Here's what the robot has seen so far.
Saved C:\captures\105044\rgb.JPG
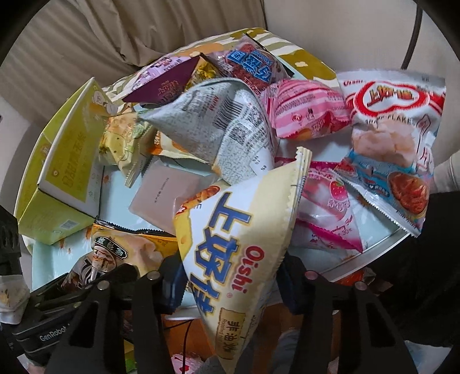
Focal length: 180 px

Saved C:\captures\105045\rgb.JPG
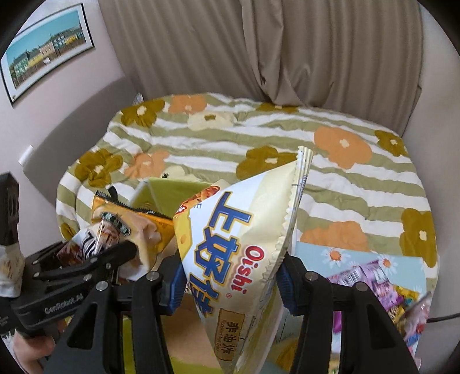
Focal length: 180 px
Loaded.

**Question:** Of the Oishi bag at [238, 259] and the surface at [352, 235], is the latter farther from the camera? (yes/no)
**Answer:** Yes

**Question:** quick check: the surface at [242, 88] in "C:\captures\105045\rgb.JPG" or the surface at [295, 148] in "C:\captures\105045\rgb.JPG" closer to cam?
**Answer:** The surface at [295, 148] in "C:\captures\105045\rgb.JPG"

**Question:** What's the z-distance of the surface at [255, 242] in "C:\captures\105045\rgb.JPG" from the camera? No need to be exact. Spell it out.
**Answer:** Seven centimetres

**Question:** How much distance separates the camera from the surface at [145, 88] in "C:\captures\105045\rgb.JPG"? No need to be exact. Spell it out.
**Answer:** One hundred seventeen centimetres

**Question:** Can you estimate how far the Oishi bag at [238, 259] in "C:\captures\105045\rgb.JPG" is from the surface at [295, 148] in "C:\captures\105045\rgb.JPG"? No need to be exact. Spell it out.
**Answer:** Seventy-two centimetres

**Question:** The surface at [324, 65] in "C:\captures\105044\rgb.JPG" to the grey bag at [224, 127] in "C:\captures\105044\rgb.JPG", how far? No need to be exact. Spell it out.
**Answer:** Sixty-nine centimetres

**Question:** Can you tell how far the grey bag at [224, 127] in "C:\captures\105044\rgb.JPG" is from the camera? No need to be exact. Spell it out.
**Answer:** Eleven centimetres

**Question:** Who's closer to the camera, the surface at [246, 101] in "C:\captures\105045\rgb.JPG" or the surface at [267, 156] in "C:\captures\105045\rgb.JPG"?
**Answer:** The surface at [267, 156] in "C:\captures\105045\rgb.JPG"

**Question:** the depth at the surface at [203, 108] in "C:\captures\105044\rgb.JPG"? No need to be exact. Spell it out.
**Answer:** Ten centimetres

